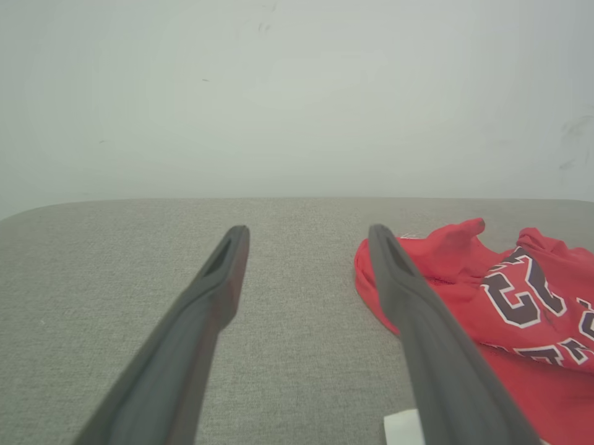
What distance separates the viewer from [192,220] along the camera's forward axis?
16.39 inches

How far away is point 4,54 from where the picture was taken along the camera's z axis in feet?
1.69

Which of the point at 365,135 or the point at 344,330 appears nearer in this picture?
the point at 344,330

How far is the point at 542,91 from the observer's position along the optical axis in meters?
0.60

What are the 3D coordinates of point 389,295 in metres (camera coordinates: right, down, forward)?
(0.025, 0.020, 0.081)

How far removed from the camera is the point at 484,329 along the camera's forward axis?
23.2cm

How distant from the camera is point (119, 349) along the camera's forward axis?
9.65 inches

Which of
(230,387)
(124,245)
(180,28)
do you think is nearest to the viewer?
(230,387)

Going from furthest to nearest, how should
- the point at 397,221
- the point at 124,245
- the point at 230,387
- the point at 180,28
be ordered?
the point at 180,28
the point at 397,221
the point at 124,245
the point at 230,387

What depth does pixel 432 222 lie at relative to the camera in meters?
0.43

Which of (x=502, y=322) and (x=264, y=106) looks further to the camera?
(x=264, y=106)

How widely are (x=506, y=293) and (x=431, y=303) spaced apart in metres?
0.23

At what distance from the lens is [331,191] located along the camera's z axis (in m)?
0.69

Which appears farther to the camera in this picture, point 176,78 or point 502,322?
point 176,78

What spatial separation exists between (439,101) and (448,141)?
0.10 m

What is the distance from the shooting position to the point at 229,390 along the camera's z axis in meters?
0.22

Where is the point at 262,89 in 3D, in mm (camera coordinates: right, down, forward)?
(-66, -251, 570)

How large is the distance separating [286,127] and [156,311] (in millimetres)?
440

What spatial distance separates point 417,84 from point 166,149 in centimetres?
51.9

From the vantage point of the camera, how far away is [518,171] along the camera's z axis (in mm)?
697

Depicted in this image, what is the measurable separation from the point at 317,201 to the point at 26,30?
1.844 ft

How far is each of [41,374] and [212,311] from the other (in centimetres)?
24.1

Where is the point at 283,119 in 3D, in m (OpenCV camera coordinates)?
(-0.027, -0.205, 0.600)
